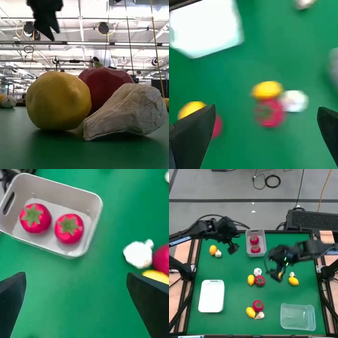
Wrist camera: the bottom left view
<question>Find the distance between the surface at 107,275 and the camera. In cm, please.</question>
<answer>The surface at 107,275 sits about 36.2 cm away.</answer>
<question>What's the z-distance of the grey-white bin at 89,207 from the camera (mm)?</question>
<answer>The depth is 364 mm.</answer>
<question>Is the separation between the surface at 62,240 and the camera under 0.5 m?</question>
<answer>Yes.</answer>
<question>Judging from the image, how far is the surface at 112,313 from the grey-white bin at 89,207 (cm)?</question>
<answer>Somewhere around 24.6 cm.</answer>
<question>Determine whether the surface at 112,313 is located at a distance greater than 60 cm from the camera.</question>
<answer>No.</answer>
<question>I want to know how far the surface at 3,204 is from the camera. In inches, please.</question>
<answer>About 11.6 in from the camera.</answer>
